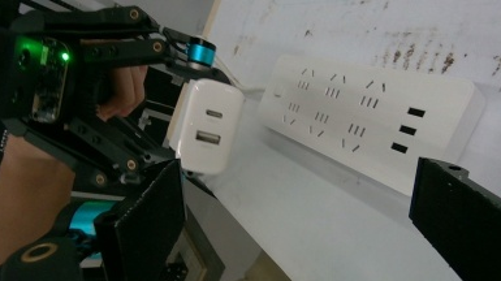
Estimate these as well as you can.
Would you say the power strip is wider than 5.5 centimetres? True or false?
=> true
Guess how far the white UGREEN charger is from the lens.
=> 14.2 centimetres
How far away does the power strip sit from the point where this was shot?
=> 22.2 centimetres
